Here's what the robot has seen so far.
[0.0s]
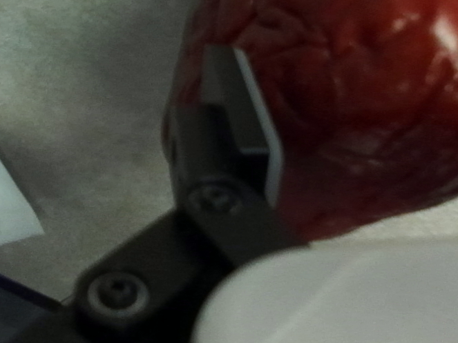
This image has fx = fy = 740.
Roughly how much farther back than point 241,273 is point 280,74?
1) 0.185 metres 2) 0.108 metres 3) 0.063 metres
3

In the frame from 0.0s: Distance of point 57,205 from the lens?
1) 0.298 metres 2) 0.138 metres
1

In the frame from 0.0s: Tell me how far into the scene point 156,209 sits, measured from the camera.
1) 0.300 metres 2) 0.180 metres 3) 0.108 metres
1

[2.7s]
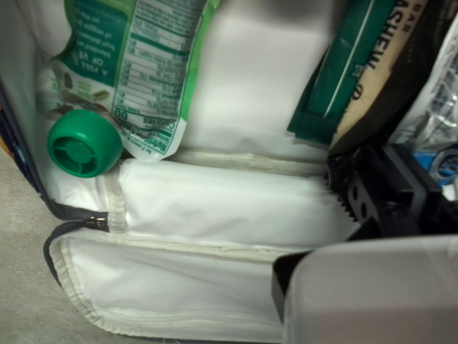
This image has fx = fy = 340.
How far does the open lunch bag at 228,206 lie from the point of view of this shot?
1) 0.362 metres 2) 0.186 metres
2

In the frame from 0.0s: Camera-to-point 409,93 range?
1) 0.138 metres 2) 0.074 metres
1

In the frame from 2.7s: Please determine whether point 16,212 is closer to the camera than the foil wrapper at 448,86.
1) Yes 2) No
2

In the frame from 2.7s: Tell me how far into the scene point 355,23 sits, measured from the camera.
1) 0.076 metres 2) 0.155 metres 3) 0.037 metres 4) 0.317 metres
2

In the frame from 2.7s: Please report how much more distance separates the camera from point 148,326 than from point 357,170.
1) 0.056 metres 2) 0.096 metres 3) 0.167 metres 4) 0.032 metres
3

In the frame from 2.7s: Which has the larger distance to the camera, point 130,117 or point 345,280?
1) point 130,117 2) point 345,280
1

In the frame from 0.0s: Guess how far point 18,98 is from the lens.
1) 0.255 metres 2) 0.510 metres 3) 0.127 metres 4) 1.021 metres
1

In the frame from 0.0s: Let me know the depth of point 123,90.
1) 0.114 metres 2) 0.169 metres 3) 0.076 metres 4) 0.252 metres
4

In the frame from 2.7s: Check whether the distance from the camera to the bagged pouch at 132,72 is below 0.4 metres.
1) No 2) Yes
2

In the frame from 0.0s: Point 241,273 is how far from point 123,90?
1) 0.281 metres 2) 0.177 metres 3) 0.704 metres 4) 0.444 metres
2

